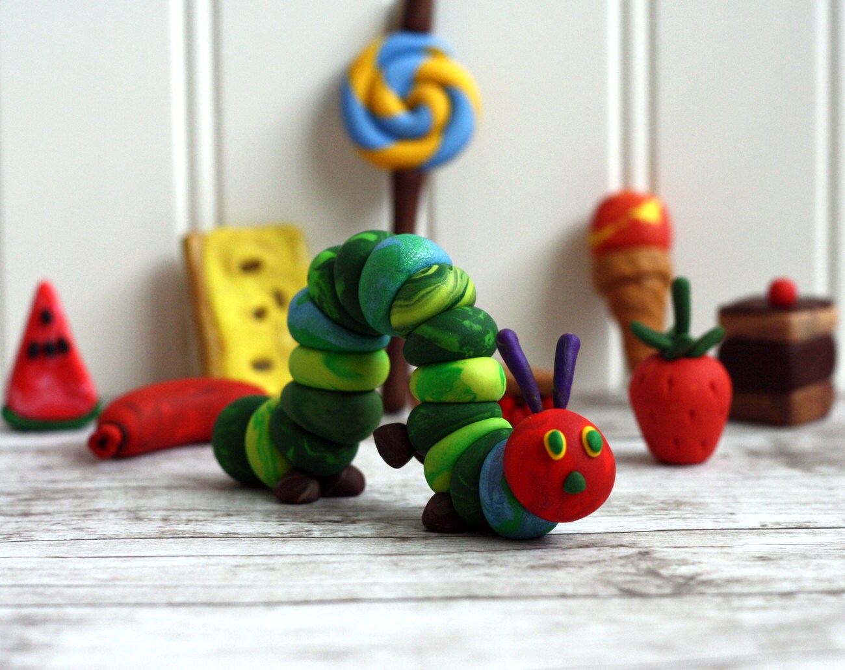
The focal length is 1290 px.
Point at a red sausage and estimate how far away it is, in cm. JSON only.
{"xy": [164, 416], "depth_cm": 23.2}
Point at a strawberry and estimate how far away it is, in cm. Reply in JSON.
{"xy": [680, 388], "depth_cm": 21.4}
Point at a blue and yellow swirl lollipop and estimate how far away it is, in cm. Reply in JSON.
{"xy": [409, 101], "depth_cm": 27.0}
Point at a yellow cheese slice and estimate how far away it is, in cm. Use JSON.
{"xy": [247, 300], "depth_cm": 27.3}
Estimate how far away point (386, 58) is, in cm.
27.0
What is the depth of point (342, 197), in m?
0.281
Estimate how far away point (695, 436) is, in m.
0.216
